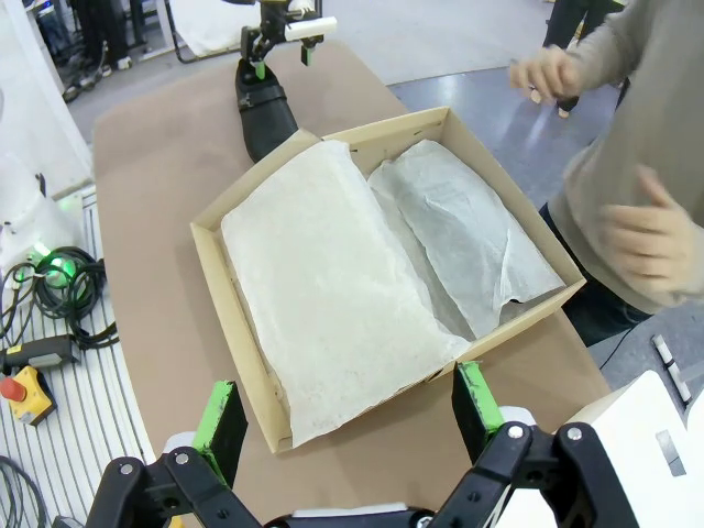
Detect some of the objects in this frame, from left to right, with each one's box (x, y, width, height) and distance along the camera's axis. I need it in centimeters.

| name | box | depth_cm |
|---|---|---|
| white tissue paper | [170, 0, 91, 56] | 209.1 |
| cardboard box | [191, 108, 394, 344] | 55.3 |
| white tissue paper | [221, 141, 249, 306] | 43.1 |
| white tissue paper | [370, 140, 194, 198] | 47.4 |
| white marker | [652, 334, 40, 71] | 130.1 |

